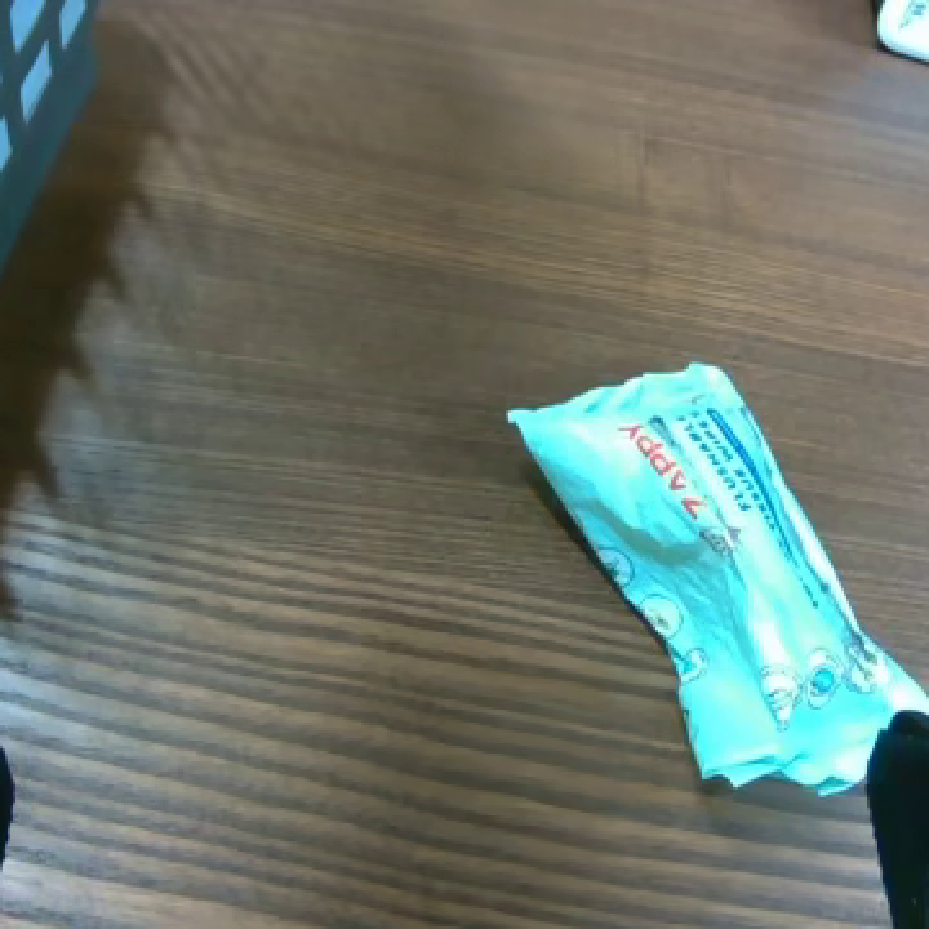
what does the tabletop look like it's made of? Wood, or a wood-grain laminate
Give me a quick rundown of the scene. A crinkled light teal packet of Zappy flushable tissue wipes lies on a brown wood-grain surface, toward the right. Part of a blue-grey lattice-sided container shows at the top left, and a corner of something white is at the top right. Dark gripper tips poke in at the lower left and right edges.
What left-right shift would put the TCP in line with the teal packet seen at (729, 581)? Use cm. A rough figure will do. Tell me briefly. Probably 7 centimeters to the right.
